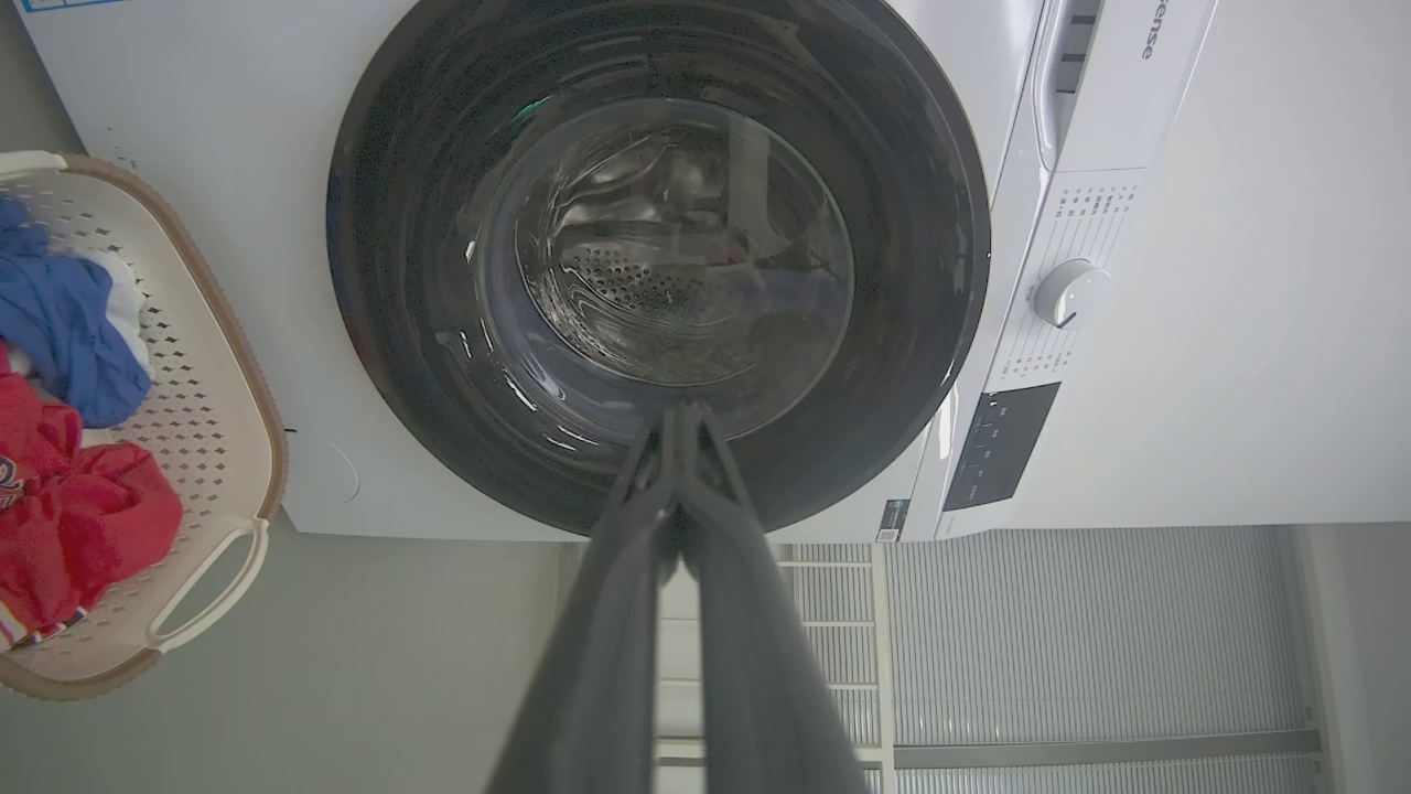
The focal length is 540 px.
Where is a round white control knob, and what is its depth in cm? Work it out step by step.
Position in the image: (1066, 293)
Opposite edges: (1055, 326), (1088, 261)
Span in the image = sqrt((1088 - 1055)^2 + (326 - 261)^2) = 73 px
Actual span ≈ 5.8 cm
Depth = focal length * actual span / span in the image = 540 * 5.8 / 73 = 42.9 cm
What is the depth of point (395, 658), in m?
0.879
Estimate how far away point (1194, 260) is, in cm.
46.2
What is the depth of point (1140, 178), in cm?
41.4
